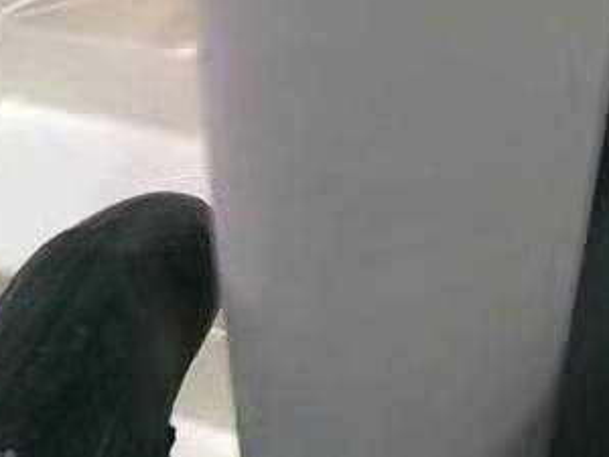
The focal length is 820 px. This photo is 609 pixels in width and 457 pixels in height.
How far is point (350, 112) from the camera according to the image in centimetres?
6.6

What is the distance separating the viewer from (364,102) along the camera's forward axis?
0.07 meters

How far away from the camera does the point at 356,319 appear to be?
0.250 ft

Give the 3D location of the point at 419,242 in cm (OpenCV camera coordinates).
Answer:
(1.0, 0.1, 7.2)

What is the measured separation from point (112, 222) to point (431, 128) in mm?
36

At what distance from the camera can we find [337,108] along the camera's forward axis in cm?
6.6

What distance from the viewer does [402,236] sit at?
0.07 meters

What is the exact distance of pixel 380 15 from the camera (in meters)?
0.06

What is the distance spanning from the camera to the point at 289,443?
0.09 meters

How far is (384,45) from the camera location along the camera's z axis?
6.3 centimetres

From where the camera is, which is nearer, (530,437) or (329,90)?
(329,90)

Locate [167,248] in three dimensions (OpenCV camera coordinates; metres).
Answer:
(-0.013, 0.002, 0.085)

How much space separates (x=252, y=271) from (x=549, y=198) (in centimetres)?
2.9

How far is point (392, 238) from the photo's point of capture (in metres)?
0.07

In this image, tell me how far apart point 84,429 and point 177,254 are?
22 mm

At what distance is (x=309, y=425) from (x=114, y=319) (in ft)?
0.07

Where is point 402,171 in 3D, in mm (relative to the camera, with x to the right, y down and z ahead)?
(8, -5, 68)

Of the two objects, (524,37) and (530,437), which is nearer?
(524,37)
